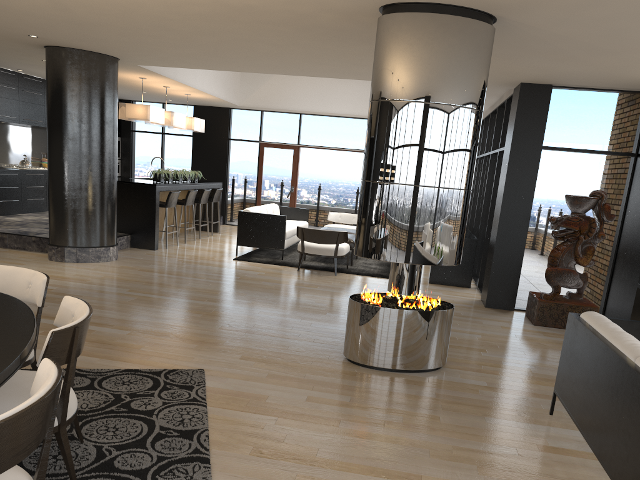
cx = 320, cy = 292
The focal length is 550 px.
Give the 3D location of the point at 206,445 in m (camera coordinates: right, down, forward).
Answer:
(-0.62, 0.84, 3.01)

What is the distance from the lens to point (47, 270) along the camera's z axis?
6925 millimetres

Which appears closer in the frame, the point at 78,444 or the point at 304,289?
the point at 78,444

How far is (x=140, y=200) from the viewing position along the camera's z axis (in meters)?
8.90

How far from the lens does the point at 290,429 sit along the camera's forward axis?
333 cm

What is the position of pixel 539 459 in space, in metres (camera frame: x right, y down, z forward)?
(1.29, 0.98, 3.25)

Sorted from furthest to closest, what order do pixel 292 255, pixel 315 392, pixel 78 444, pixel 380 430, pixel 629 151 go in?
1. pixel 292 255
2. pixel 629 151
3. pixel 315 392
4. pixel 380 430
5. pixel 78 444

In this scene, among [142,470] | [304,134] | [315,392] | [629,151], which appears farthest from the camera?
[304,134]

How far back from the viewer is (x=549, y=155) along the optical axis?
669 centimetres

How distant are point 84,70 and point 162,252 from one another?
115 inches

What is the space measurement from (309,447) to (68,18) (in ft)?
15.7

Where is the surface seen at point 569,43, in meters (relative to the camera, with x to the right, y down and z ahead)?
(2.07, -2.07, 4.57)

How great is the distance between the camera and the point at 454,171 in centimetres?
414

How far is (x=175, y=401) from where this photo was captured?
139 inches

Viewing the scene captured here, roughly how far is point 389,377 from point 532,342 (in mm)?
2131

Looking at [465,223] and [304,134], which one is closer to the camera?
[465,223]

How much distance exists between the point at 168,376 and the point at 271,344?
116 centimetres

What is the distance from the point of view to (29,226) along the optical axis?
350 inches

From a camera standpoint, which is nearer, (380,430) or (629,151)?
(380,430)

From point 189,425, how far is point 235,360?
119 centimetres

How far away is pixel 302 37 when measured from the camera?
5.21 m

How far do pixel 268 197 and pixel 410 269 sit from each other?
9.18 metres

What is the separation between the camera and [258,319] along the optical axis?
18.4 ft
